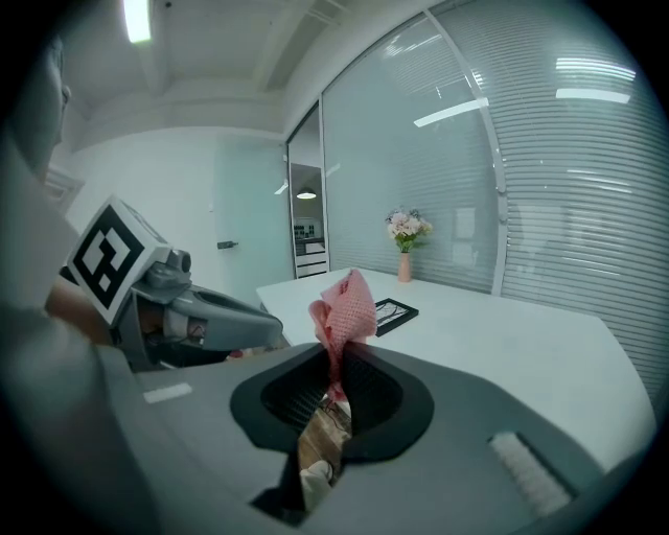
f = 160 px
depth from camera for point (463,188)
Answer: 0.47 m
depth from camera for point (418,277)
Answer: 0.70 m
depth from camera for point (243,137)
Answer: 1.48 m
